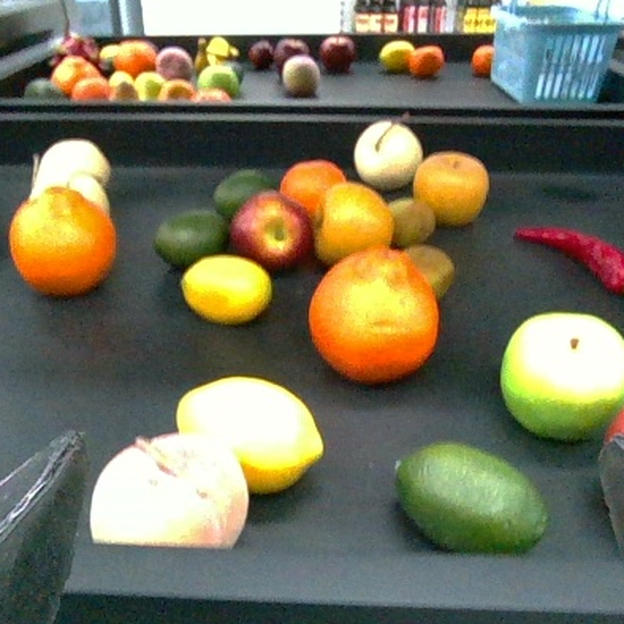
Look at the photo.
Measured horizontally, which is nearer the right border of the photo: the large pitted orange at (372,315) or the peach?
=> the large pitted orange
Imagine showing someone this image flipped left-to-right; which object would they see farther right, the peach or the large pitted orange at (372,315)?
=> the peach
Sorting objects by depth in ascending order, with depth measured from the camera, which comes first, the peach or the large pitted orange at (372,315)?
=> the peach
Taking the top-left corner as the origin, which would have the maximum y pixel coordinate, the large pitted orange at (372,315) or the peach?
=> the peach
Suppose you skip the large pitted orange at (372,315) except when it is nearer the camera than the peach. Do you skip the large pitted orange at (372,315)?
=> yes
